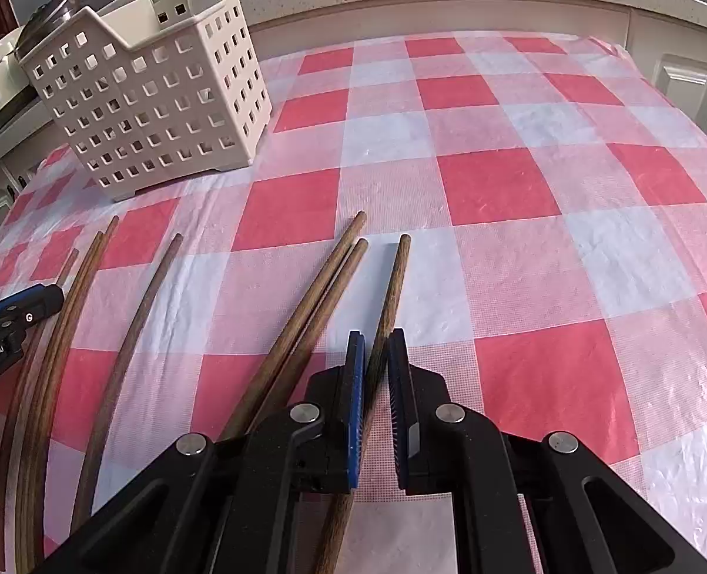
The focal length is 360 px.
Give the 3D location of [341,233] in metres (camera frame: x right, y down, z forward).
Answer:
(-0.006, -0.026, 0.178)

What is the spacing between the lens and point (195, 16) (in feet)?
0.460

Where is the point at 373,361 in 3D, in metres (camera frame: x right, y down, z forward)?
(0.007, 0.028, 0.135)

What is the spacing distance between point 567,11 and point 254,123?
1.284ft

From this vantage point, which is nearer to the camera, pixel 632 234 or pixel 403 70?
pixel 632 234

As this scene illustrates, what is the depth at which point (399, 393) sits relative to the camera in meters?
0.087

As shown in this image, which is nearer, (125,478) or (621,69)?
(125,478)

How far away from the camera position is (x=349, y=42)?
35.5cm

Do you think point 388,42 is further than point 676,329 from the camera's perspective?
Yes

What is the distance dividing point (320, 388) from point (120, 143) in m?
0.232

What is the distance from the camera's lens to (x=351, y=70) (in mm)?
301

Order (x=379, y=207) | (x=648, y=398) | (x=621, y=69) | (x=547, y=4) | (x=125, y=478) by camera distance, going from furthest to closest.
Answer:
(x=547, y=4)
(x=621, y=69)
(x=379, y=207)
(x=125, y=478)
(x=648, y=398)

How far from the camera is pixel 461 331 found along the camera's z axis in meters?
0.136

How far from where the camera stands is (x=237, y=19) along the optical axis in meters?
0.190

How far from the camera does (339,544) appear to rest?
3.91 inches

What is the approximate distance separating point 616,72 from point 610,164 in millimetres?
181

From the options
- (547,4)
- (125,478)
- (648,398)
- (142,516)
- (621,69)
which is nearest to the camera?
(142,516)

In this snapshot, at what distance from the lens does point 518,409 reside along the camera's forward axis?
114 millimetres

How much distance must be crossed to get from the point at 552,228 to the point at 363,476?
13.6 centimetres

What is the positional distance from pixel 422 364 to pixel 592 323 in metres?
0.072

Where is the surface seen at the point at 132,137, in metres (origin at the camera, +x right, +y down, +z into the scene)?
(-0.156, -0.099, 0.203)

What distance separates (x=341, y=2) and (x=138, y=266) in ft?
1.089

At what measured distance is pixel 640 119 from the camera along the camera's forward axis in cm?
19.0
